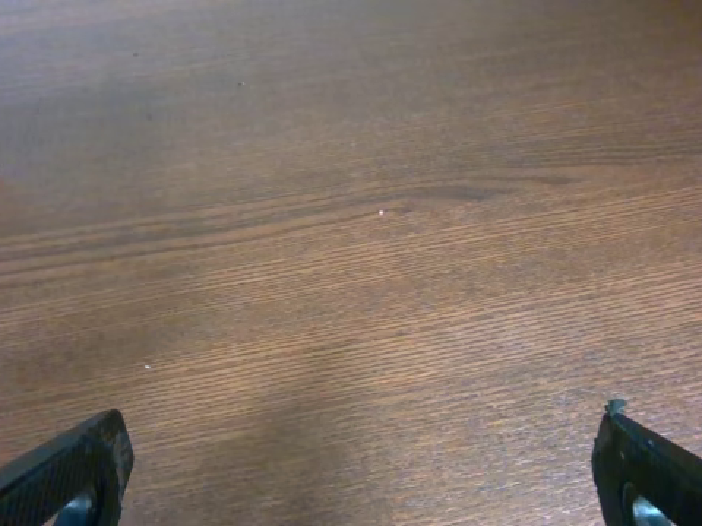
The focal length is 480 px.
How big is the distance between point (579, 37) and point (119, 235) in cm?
36.1

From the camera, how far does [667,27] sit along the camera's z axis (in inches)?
14.41

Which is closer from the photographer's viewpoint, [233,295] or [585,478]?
[585,478]

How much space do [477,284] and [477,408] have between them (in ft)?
0.208

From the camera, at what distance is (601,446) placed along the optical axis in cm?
9.1

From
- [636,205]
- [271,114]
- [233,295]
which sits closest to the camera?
[233,295]

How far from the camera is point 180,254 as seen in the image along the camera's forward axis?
25.7 centimetres

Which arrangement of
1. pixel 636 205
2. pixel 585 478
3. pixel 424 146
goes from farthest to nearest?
pixel 424 146 > pixel 636 205 > pixel 585 478

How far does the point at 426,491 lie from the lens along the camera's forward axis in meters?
0.184

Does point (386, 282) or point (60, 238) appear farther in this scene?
point (60, 238)

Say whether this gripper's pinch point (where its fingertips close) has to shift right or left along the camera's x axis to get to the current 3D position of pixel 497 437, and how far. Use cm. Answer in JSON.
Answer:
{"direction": "right", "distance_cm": 5.8}

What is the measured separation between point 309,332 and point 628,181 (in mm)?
205

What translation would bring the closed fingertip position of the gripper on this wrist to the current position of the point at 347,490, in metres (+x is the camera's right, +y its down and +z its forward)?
(-0.004, 0.055, 0.091)

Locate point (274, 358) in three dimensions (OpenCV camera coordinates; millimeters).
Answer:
(-35, 44, 219)

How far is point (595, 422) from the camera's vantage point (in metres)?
0.195

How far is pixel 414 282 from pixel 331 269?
0.142ft

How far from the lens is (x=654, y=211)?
0.848 feet

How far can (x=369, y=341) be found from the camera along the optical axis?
0.728ft

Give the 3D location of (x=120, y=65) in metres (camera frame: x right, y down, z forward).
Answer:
(-0.177, -0.153, 0.367)

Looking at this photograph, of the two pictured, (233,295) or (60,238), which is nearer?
(233,295)

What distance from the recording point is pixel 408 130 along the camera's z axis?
30.6 cm

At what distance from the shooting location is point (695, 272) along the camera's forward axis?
0.235 m

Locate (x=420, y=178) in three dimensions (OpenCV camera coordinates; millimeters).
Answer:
(41, -50, 281)

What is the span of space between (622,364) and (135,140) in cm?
31.0

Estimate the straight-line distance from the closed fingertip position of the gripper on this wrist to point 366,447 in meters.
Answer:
0.108

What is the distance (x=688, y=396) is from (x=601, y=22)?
0.311 m

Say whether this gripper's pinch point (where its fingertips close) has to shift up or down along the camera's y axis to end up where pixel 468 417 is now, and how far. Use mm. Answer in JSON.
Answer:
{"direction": "down", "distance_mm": 31}
